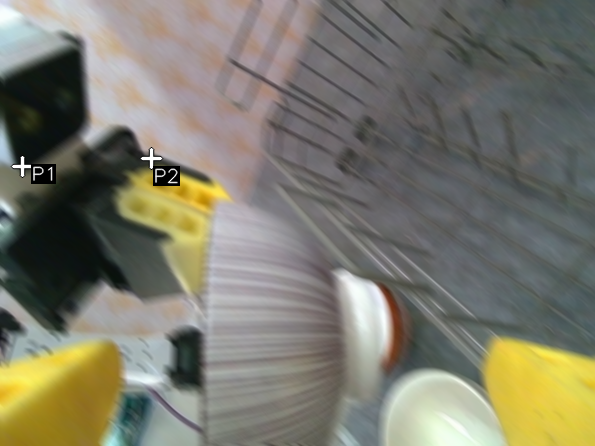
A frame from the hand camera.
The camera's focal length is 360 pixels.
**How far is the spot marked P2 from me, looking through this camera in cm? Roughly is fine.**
19 cm

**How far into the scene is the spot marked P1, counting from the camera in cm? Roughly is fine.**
14 cm

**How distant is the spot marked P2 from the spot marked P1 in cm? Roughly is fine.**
6 cm

